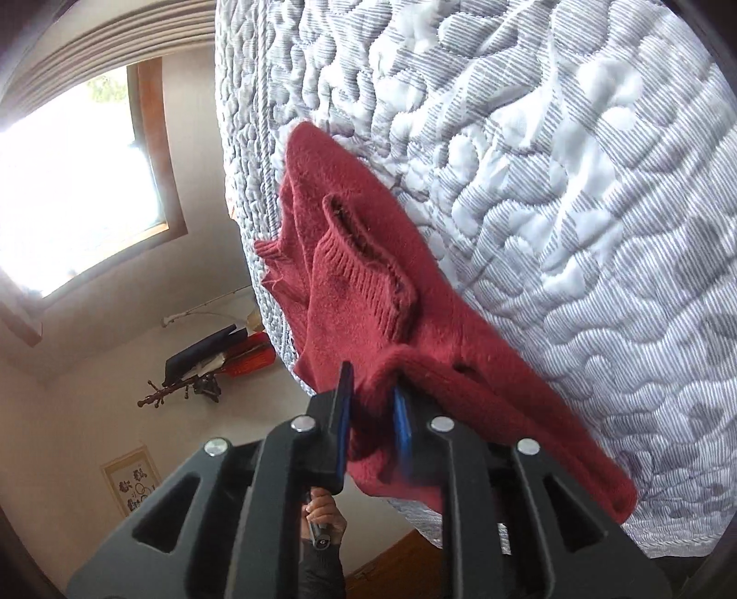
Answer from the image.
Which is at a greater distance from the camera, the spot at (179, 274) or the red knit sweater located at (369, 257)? spot at (179, 274)
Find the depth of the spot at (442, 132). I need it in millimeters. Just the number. 96
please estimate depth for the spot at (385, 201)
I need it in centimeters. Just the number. 14.3
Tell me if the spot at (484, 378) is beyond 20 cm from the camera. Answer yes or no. No
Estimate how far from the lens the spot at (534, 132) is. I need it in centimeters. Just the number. 7.0
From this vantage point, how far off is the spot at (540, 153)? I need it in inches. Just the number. 2.9
